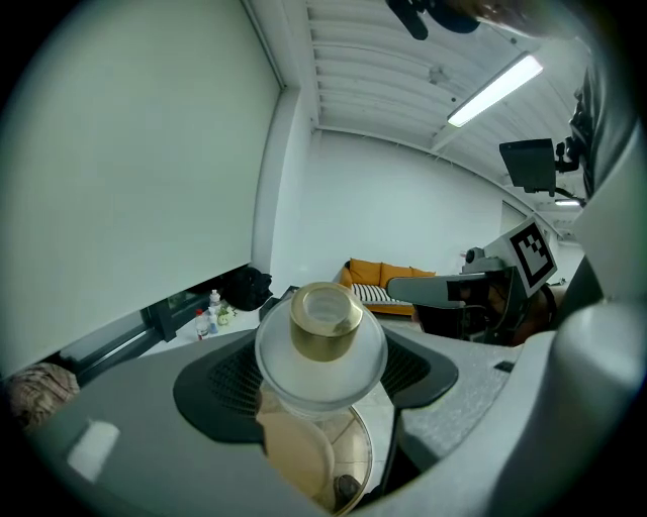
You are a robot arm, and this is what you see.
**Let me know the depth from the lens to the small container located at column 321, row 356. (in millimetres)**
~62 mm

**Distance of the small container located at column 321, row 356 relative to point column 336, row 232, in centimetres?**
~237.1 cm

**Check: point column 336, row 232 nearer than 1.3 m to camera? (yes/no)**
no

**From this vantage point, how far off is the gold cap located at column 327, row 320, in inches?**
~2.4 in

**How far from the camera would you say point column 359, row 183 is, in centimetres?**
~222.9 cm

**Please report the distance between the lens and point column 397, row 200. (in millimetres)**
~2239 mm

